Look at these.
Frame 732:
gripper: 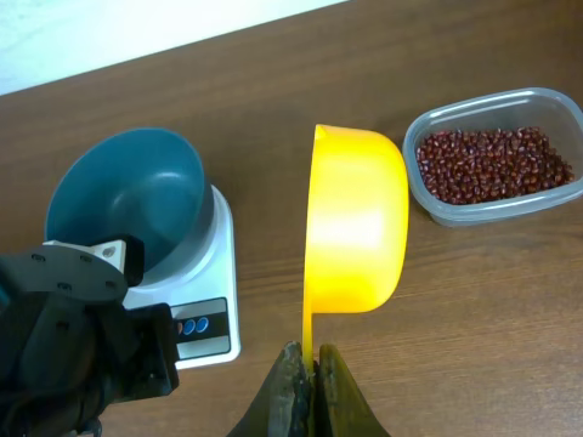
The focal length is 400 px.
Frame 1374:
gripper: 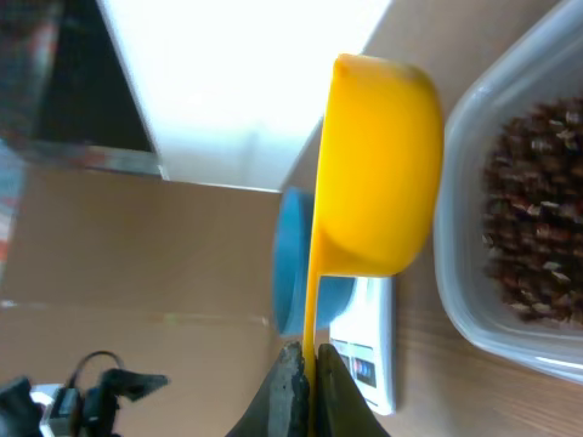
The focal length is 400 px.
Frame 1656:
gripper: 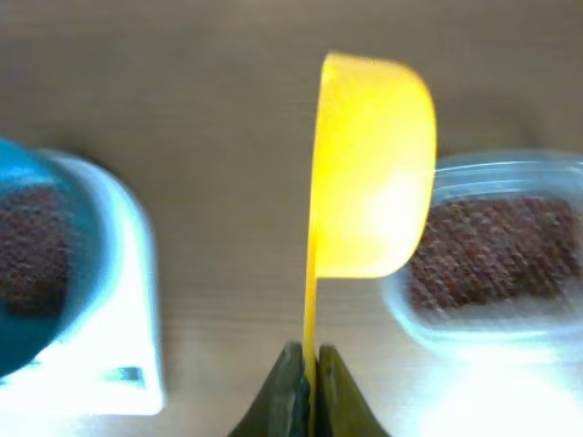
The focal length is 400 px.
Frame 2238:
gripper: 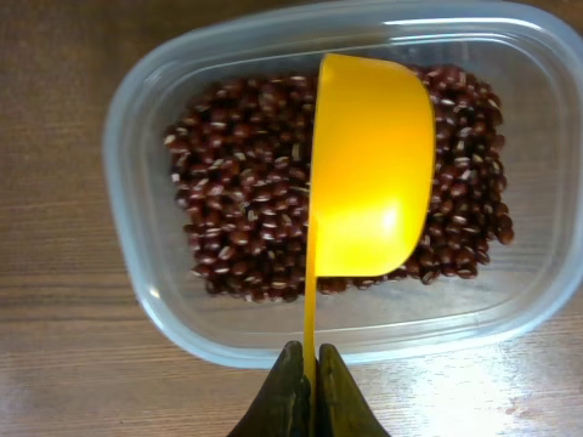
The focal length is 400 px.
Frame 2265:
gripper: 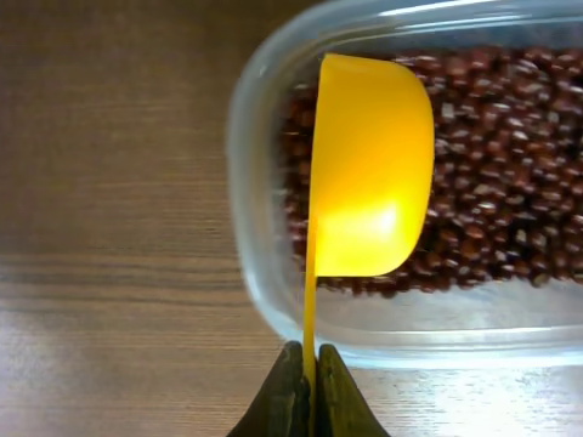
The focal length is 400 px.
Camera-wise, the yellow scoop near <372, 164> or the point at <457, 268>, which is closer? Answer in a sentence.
Between the point at <457, 268> and the yellow scoop near <372, 164>, the nearer to the camera turns out to be the yellow scoop near <372, 164>.
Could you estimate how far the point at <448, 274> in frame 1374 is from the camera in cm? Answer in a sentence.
The point at <448, 274> in frame 1374 sits 18.0 cm from the camera.
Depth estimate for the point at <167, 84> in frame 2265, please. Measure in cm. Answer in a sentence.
The point at <167, 84> in frame 2265 is at a depth of 18.8 cm.
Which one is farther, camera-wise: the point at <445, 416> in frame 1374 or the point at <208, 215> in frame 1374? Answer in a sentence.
Of the point at <445, 416> in frame 1374 and the point at <208, 215> in frame 1374, the one with the larger depth is the point at <208, 215> in frame 1374.
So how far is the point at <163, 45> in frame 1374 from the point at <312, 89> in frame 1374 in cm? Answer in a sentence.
A straight line from the point at <163, 45> in frame 1374 to the point at <312, 89> in frame 1374 would be 26.1 cm long.
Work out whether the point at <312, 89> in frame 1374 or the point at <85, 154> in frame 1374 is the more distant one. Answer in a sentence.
Between the point at <312, 89> in frame 1374 and the point at <85, 154> in frame 1374, the more distant from the lens is the point at <85, 154> in frame 1374.
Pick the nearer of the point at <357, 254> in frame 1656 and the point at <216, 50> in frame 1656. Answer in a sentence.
Of the point at <357, 254> in frame 1656 and the point at <216, 50> in frame 1656, the camera is closer to the point at <357, 254> in frame 1656.
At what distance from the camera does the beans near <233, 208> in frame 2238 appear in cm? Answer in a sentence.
The depth of the beans near <233, 208> in frame 2238 is 15.4 cm.
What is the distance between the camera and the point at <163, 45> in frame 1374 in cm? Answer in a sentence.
The point at <163, 45> in frame 1374 has a depth from the camera of 65.5 cm.
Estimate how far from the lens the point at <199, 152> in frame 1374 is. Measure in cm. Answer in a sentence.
The point at <199, 152> in frame 1374 appears at a camera distance of 103.9 cm.
